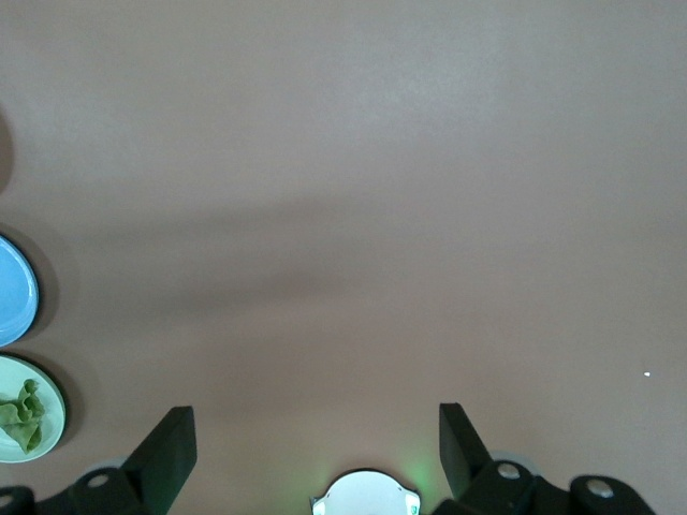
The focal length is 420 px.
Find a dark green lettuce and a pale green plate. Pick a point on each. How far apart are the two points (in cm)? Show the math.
Dark green lettuce: pixel (18, 416), depth ≈ 65.3 cm
Pale green plate: pixel (46, 428), depth ≈ 67.0 cm
Difference across the image ≈ 4.1 cm
Depth difference = 67.0 - 65.3 = 1.7 cm
Distance = sqrt(difference across the image^2 + depth difference^2) = sqrt(4.1^2 + 1.7^2) = 4.4 cm
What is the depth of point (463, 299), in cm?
61.9
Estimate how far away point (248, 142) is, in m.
0.559
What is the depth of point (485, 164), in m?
0.563
